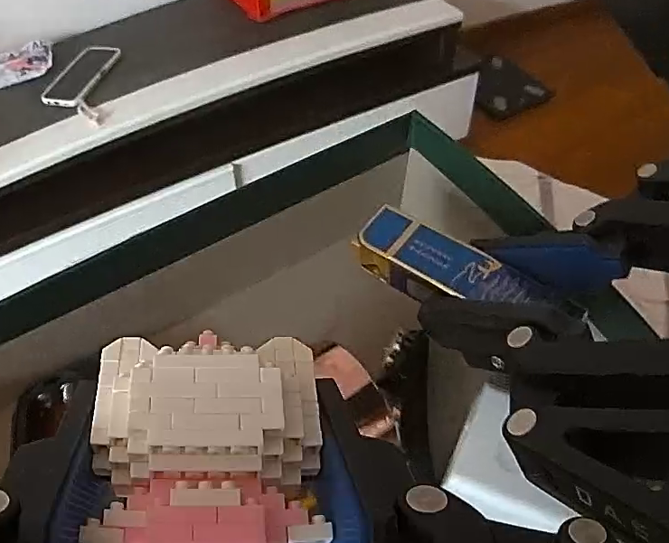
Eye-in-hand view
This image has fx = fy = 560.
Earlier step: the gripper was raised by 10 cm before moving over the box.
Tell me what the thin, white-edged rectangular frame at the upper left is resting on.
The dark furniture top

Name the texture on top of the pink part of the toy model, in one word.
Studded

distance from camera to the open storage box near x=70, y=303? Reply in plain English.
Depth: 169 millimeters.

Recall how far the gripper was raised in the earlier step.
10 cm

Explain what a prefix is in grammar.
A prefix is a group of letters added to the start of a word to change its meaning.

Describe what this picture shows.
Black robotic grippers hold a white and pink toy-brick model and a small blue and gold box over an open box with a dark green rim, with a black and white piece of furniture behind.

Measure how far the spot at pixel x=13, y=81 and the spot at pixel x=382, y=182 are from each other. Reply in plain English.
About 887 millimeters.

